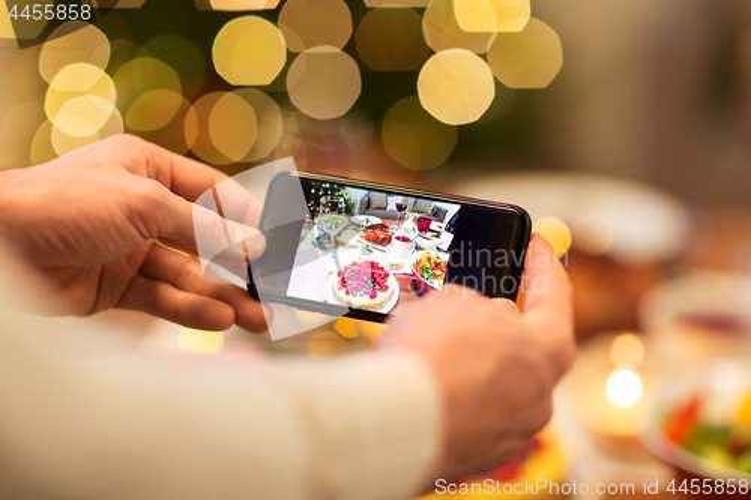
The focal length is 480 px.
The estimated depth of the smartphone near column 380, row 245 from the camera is 25.3 cm.
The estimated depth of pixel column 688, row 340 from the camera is 30.6 cm.
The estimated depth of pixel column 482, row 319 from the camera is 17.8 cm.
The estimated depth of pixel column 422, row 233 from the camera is 25.1 cm.
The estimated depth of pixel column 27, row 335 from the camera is 14.6 cm.
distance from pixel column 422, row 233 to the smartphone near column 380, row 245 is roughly 2.3 cm
